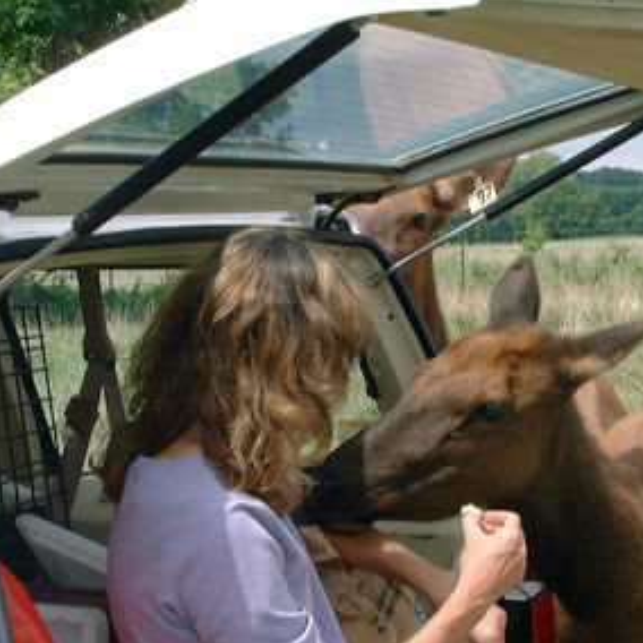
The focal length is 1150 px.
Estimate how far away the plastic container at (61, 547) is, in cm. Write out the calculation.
Opposite edges: (16, 528), (107, 566)
True span ≈ 21.5 cm
Apparent span = √((107 - 16)² + (566 - 528)²) = 99 px
Depth = focal length × true span / apparent span = 1150 × 21.5 / 99 = 249.7 cm
